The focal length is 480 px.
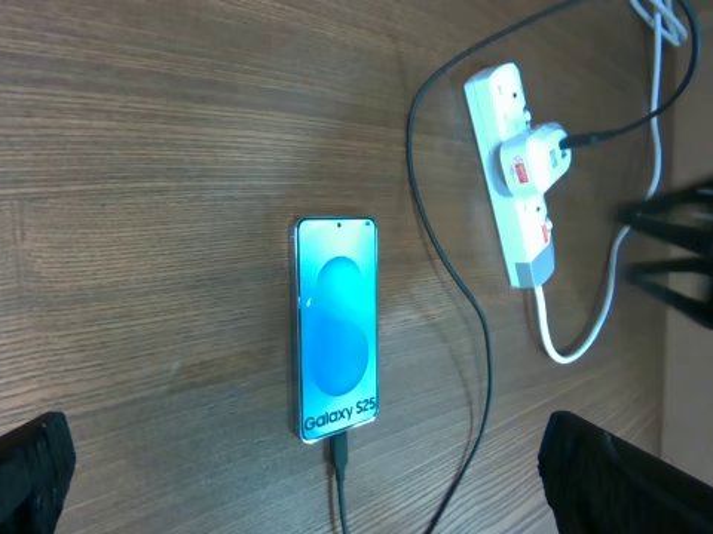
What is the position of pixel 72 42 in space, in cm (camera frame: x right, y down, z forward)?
(-13.3, -10.5, 21.2)

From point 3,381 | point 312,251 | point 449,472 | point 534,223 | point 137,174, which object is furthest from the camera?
point 534,223

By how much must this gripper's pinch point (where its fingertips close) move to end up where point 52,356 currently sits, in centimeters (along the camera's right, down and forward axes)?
(-13.2, 0.8, 11.7)

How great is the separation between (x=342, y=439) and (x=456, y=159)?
9.78 inches

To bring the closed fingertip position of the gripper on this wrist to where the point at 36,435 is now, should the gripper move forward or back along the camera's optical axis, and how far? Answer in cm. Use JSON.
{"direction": "back", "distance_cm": 1.7}

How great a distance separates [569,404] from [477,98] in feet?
1.28

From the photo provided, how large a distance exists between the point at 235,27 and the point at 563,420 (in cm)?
26.6

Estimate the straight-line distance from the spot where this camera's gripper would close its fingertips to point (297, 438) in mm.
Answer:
236

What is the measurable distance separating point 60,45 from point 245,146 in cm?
10.5

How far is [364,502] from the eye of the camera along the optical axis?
0.36 metres

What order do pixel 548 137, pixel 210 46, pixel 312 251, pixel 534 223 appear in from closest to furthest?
pixel 210 46 → pixel 312 251 → pixel 548 137 → pixel 534 223

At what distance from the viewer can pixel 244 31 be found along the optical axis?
0.28m

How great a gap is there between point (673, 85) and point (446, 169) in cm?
62.1

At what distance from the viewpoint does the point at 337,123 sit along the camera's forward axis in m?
0.33

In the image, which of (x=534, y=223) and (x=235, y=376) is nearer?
(x=235, y=376)

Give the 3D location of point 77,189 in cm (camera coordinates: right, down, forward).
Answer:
(-13.2, -3.7, 21.6)

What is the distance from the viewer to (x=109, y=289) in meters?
0.23

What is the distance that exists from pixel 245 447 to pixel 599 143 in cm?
56.7

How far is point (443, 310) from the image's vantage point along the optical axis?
0.42 meters

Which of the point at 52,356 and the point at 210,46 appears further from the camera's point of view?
the point at 210,46

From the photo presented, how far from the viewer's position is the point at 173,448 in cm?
25.5

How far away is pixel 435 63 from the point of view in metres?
0.40

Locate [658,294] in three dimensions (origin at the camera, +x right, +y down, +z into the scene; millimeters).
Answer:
(268, 25, 454)

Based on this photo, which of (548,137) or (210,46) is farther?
(548,137)

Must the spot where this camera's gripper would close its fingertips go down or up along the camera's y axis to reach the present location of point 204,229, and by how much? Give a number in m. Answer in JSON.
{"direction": "up", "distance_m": 0.055}

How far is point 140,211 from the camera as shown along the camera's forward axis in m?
0.24

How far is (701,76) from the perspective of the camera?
801 millimetres
